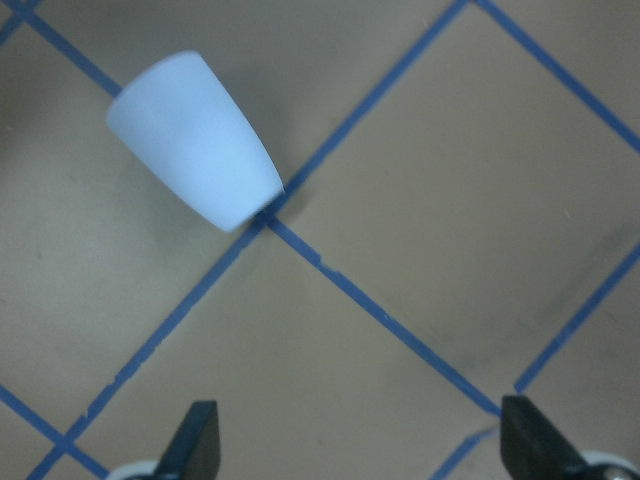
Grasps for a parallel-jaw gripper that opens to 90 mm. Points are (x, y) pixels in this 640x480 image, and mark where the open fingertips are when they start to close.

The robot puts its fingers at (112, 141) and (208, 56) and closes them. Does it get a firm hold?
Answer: Yes

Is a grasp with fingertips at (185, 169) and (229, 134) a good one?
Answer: No

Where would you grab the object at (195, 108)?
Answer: [[159, 192], [254, 111]]

